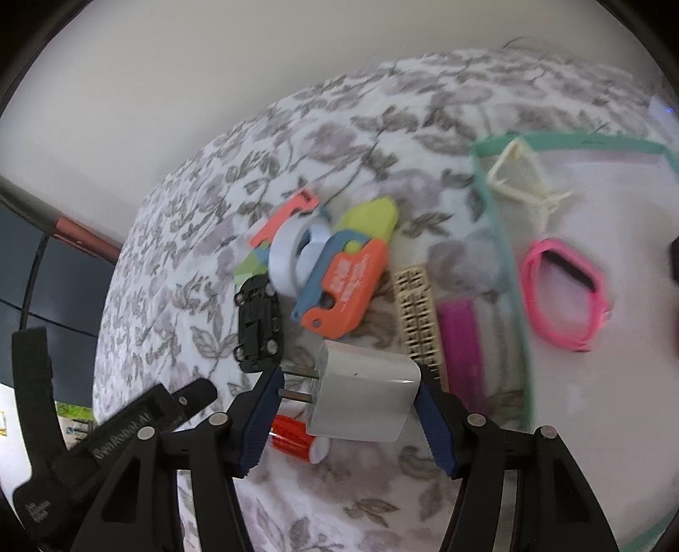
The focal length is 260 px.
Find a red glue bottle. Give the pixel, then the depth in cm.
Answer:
(293, 437), 14.5 cm

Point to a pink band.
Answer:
(565, 297)

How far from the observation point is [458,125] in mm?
182

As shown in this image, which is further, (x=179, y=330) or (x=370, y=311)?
(x=179, y=330)

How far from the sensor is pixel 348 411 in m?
0.10

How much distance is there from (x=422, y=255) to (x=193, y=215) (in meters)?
0.35

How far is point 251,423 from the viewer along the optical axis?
0.07 metres

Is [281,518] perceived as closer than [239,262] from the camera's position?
Yes

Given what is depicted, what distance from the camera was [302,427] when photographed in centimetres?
14.8

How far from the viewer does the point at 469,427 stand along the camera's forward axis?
6.7 centimetres

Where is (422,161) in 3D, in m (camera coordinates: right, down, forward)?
(0.065, -0.114, 0.188)

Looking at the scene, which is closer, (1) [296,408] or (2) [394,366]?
(2) [394,366]

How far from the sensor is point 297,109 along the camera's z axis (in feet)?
1.02

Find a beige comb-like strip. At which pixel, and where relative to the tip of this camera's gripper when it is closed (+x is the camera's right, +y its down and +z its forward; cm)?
[418,314], offset (4.0, -2.8, 1.3)

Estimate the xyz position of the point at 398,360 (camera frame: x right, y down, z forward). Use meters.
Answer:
(0.023, 0.026, 0.106)

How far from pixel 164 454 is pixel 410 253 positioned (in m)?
0.17

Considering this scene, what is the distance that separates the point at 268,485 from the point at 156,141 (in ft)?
2.46

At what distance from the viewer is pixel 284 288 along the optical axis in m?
0.17

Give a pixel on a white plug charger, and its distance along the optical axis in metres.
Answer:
[361,393], 0.096 metres

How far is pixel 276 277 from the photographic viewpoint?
0.547 ft

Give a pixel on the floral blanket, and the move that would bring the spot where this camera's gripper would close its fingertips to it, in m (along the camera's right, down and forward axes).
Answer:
[340,128], offset (-0.006, -0.227, 0.118)

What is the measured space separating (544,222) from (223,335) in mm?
268
